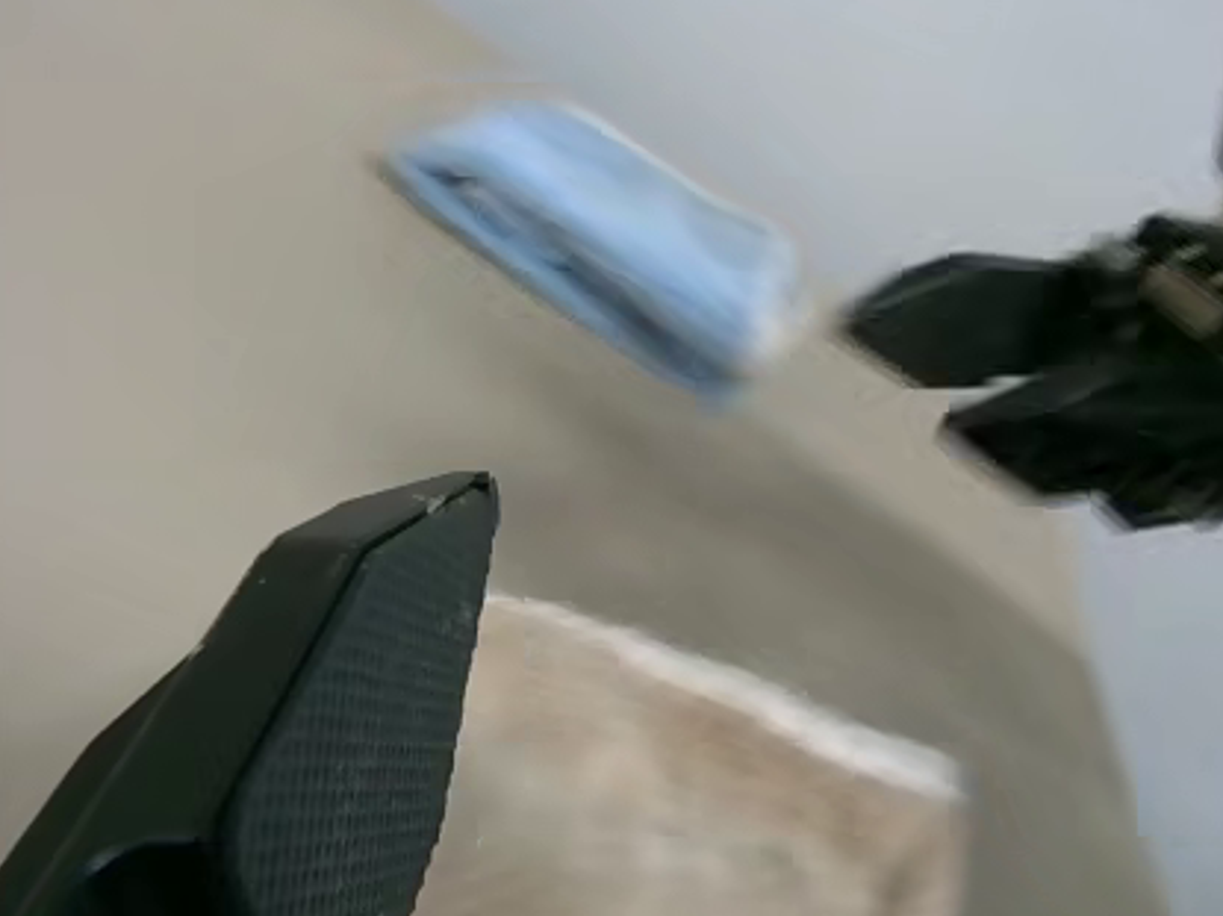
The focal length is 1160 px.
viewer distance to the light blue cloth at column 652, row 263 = 479 millimeters
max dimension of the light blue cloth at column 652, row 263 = 159 millimeters
